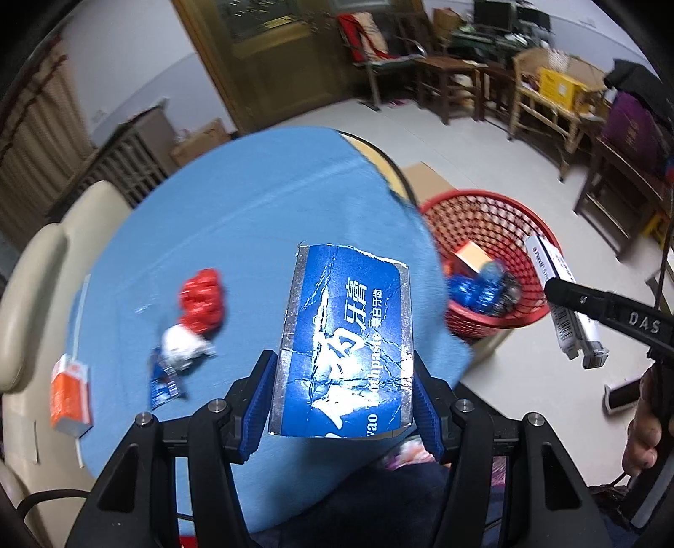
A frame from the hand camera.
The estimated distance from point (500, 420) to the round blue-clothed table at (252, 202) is 0.422 meters.
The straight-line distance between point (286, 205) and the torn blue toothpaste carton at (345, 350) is 0.309 meters.
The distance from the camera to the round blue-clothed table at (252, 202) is 0.393 meters.
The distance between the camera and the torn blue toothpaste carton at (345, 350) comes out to 0.100 meters.
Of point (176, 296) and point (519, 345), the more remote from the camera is point (519, 345).
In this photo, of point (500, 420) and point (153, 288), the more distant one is point (153, 288).
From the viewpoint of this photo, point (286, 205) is 0.362 meters away.
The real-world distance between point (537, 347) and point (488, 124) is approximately 1.705 meters.
